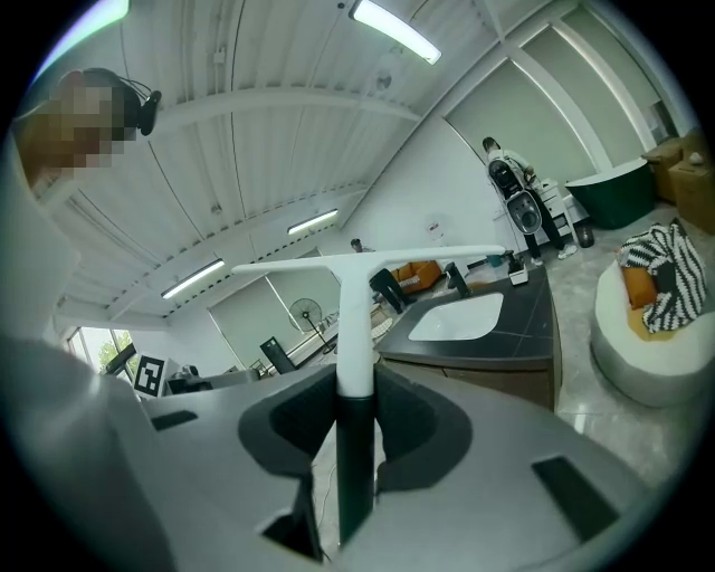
Query: quick check: point column 388, row 221 or point column 482, row 263 closer to cam?
Result: point column 482, row 263
Query: quick check: point column 227, row 228 or point column 207, row 213 closer to cam?
Result: point column 207, row 213
Query: quick check: point column 260, row 209 or point column 385, row 230 closer to cam?
Result: point column 260, row 209
Query: How far is point column 482, row 263 to point column 207, row 213, in metres?
Result: 4.3
Query: Depth reading at point column 418, row 350, in metres?
Result: 0.6
